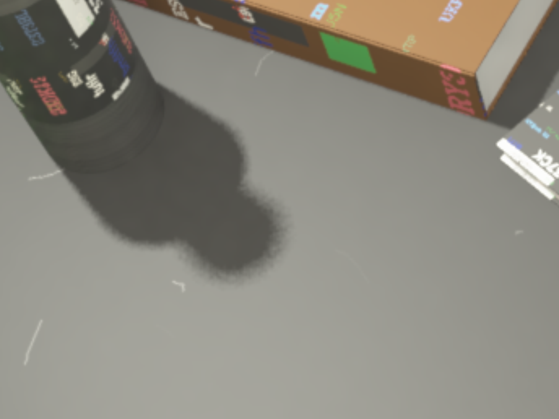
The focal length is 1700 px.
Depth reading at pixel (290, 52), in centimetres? About 78.4 cm.
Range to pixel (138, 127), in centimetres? 76.8 cm, roughly.
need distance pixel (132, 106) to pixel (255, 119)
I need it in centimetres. About 5.7 cm, straight-line.
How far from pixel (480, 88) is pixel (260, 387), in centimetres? My estimate is 15.9 cm.
